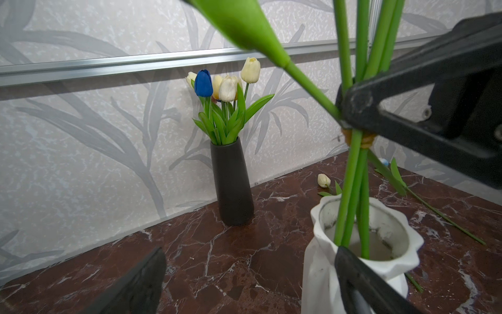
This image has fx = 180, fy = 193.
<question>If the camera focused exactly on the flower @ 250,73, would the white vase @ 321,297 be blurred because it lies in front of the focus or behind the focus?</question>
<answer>in front of the focus</answer>
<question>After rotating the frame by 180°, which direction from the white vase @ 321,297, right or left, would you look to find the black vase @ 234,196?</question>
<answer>right</answer>
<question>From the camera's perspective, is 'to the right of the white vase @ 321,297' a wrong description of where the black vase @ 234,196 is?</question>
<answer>yes</answer>
